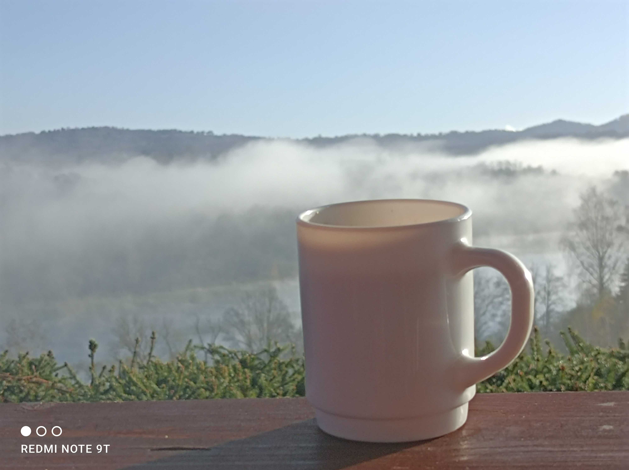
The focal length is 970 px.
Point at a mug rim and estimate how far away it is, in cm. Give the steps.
Pixel: (385, 227)
Edges: (297, 219), (470, 212)
Size in pixels = √((470 - 297)² + (219 - 212)²) = 173 px
Physical size ≈ 7.6 cm
Depth = focal length · physical size / size in pixels = 970 · 7.6 / 173 = 42.6 cm
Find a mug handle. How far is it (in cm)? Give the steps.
Pixel: (518, 311)
Edges: (493, 374), (499, 249)
Size in pixels = √((499 - 493)² + (374 - 249)²) = 125 px
Physical size ≈ 5.3 cm
Depth = focal length · physical size / size in pixels = 970 · 5.3 / 125 = 41.1 cm
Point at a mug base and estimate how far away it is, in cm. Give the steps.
Pixel: (392, 427)
Edges: (320, 428), (465, 422)
Size in pixels = √((465 - 320)² + (428 - 422)²) = 145 px
Physical size ≈ 6.3 cm
Depth = focal length · physical size / size in pixels = 970 · 6.3 / 145 = 42.1 cm
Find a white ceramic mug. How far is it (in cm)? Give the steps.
Pixel: (397, 316)
Edges: (397, 199), (399, 440)
Size in pixels = √((399 - 397)² + (440 - 199)²) = 241 px
Physical size ≈ 10.2 cm
Depth = focal length · physical size / size in pixels = 970 · 10.2 / 241 = 41.1 cm
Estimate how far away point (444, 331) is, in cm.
41.1
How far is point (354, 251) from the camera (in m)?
0.402
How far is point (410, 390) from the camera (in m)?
0.408
